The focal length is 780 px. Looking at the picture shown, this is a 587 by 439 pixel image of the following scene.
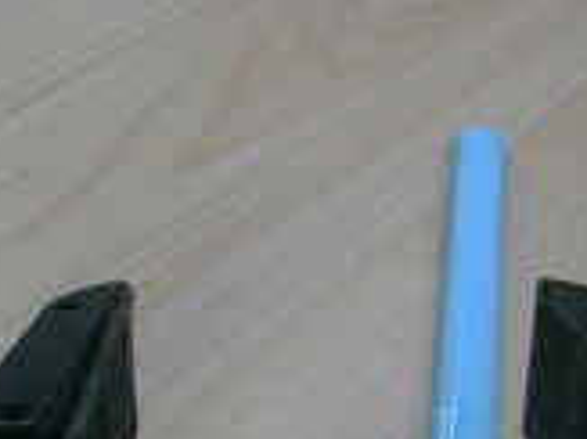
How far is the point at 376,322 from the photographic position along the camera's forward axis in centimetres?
17.2

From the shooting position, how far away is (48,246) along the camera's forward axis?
0.593 ft

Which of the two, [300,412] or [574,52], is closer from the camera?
[300,412]

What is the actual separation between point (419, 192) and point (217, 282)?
0.059m

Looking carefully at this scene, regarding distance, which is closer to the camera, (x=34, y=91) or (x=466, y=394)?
(x=466, y=394)

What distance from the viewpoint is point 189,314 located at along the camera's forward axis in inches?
6.69

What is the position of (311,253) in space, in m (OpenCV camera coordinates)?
(0.004, 0.008, 0.184)

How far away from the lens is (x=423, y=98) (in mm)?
228

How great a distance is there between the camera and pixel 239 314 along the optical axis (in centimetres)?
17.1

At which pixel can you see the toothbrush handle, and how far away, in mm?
(466, 390), 160 mm

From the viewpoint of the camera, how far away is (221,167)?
20.3cm

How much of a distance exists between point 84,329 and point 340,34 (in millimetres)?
180

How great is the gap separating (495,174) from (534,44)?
0.233 ft

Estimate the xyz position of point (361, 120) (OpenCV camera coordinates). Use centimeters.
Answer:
(1.9, -2.7, 22.0)

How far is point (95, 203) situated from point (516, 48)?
0.458 feet

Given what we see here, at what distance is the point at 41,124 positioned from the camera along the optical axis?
21.1 centimetres

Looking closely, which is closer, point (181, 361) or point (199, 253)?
point (181, 361)

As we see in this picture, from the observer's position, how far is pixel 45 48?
0.767ft
